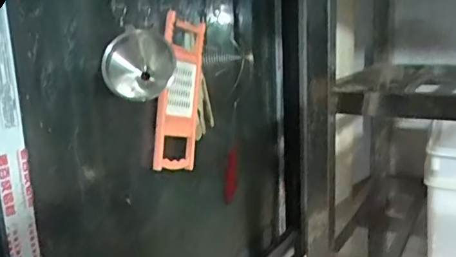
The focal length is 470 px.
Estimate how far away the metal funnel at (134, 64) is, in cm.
71.5
